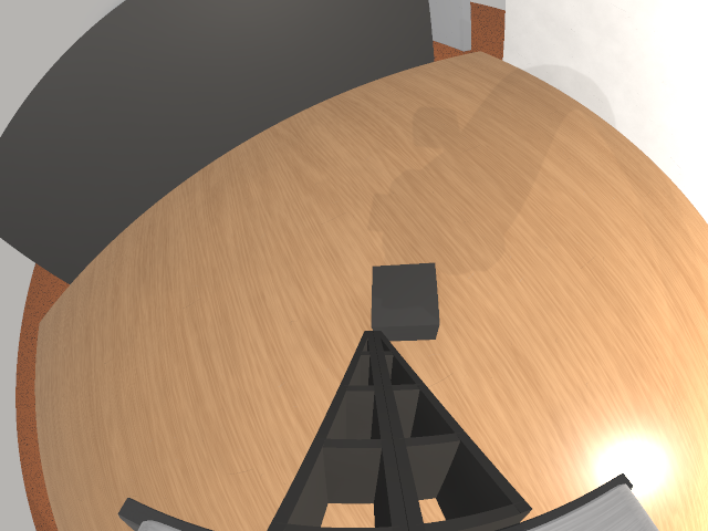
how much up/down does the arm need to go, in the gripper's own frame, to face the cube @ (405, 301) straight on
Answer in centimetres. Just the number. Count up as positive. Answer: 0.5
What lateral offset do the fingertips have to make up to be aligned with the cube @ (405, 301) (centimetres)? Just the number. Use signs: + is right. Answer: 2.3
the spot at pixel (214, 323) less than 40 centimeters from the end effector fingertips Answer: yes
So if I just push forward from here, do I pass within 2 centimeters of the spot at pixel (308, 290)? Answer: no
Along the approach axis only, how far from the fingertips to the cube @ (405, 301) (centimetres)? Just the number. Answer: 4.3
